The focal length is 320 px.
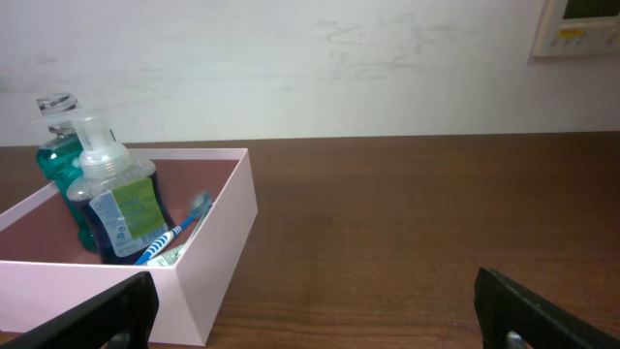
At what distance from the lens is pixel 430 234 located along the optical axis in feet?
1.186

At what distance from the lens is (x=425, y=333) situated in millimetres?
257

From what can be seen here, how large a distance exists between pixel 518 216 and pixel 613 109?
0.374 m

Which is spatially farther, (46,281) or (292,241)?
(292,241)

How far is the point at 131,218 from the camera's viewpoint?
1.057ft

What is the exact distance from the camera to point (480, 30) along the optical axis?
50.6cm

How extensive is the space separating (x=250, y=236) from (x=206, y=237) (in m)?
0.122

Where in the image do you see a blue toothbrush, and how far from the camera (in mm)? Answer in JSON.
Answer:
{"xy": [174, 235], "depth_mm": 363}

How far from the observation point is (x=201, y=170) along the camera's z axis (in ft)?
1.288

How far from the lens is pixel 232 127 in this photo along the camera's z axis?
63.1cm

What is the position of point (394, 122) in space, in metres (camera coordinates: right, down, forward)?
(0.167, -0.097, 0.600)

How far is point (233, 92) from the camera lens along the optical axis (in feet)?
1.952

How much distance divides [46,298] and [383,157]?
462 mm

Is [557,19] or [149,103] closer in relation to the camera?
[557,19]

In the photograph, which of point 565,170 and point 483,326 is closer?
point 483,326

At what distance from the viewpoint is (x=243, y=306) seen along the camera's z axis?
0.949 feet

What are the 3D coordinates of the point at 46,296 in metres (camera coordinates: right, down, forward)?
(-0.201, 0.094, 0.239)

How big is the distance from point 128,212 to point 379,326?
0.264 metres
